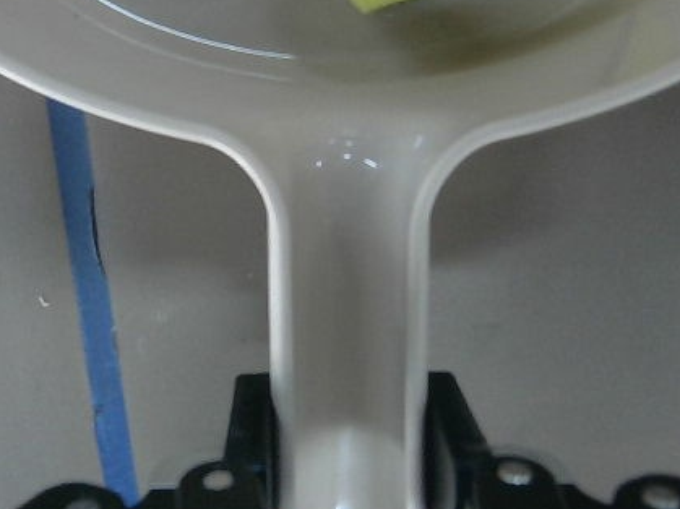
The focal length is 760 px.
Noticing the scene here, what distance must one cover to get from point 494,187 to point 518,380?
0.059 m

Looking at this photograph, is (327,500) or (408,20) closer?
(327,500)

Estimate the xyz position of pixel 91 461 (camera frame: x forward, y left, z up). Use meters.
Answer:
(0.230, 0.076, -0.064)

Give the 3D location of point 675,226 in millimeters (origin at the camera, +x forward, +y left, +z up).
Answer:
(216, -93, 8)

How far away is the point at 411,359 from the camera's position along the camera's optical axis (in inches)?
5.90

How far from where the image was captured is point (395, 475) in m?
0.153

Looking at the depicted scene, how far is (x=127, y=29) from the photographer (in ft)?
0.599

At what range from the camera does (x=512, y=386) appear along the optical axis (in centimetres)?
22.8

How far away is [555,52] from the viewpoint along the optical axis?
0.168 m

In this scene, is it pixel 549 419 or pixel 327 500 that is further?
pixel 549 419

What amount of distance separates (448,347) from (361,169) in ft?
0.287

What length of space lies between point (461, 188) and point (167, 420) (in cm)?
11.1

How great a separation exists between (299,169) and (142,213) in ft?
0.246

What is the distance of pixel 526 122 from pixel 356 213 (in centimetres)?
3.7

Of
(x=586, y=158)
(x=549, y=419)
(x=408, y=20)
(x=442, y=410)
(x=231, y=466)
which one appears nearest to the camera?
(x=231, y=466)

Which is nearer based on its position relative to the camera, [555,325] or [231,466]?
[231,466]

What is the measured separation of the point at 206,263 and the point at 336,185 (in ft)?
0.240

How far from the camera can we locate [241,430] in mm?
133

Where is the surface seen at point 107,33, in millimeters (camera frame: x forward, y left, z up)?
(180, 56, 54)

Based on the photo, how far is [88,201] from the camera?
0.208 m

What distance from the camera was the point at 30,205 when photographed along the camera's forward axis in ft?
0.682

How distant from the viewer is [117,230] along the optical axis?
8.30 inches

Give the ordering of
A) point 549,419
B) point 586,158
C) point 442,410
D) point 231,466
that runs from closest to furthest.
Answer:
point 231,466, point 442,410, point 586,158, point 549,419
